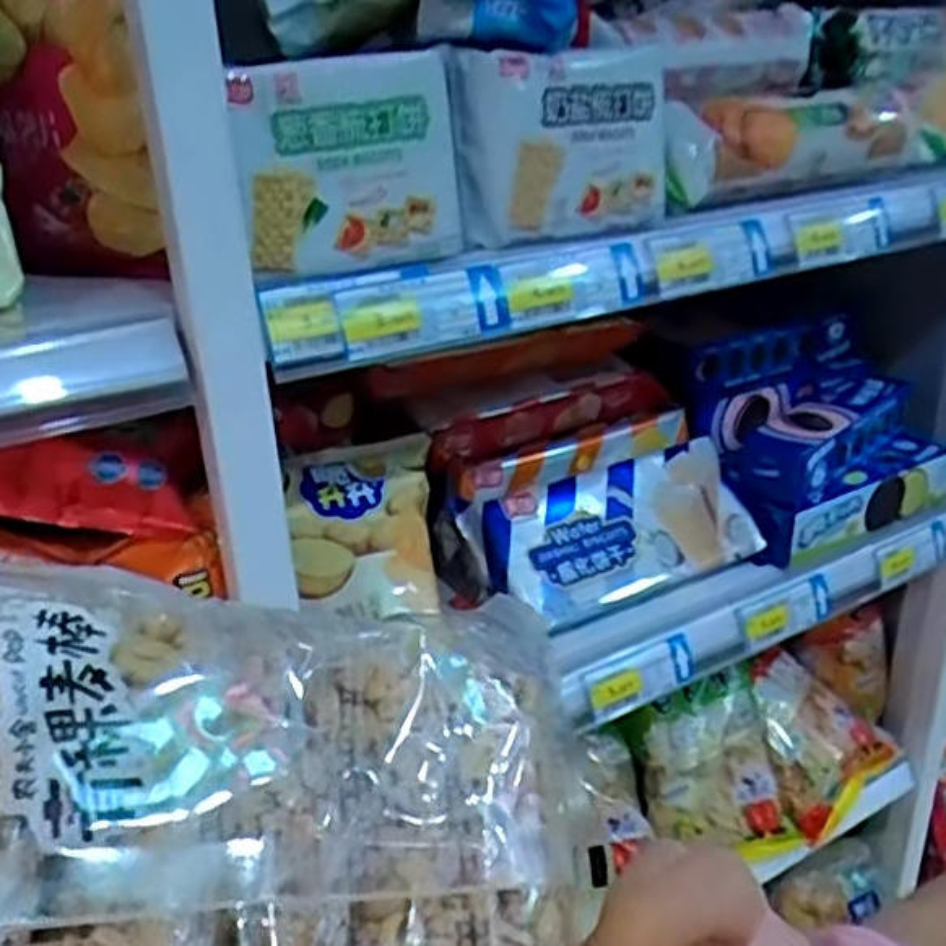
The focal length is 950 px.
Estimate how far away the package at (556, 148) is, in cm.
52.7
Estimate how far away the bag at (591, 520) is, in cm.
74.6
